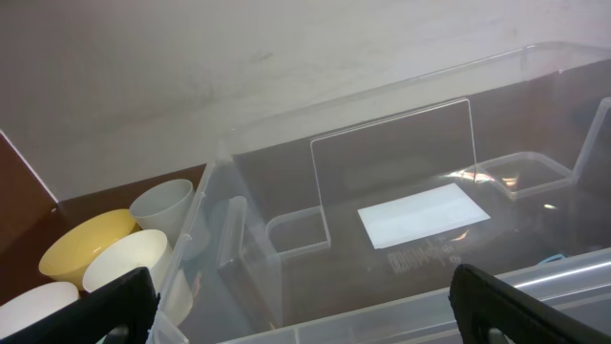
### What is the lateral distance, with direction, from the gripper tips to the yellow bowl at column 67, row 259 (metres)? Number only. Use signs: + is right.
-0.314

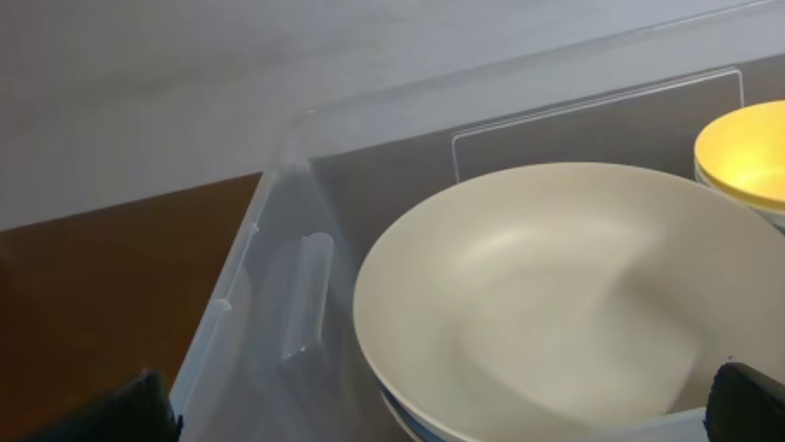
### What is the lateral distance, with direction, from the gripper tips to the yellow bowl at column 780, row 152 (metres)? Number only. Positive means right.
0.219

